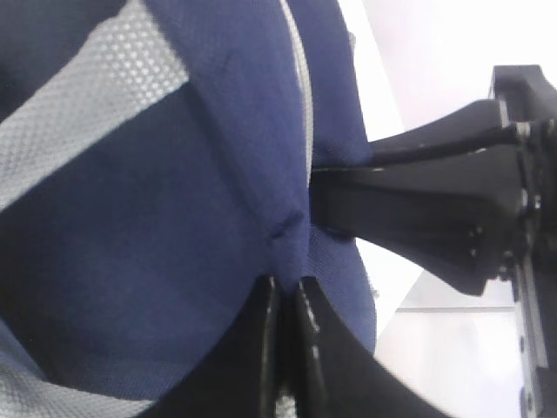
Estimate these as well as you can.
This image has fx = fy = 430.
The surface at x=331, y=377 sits 3 inches from the camera.
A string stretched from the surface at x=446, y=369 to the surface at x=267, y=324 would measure 30 inches.
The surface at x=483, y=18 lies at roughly 21 inches from the camera.
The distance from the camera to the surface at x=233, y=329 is 3 inches.
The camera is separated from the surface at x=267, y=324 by 4 inches.
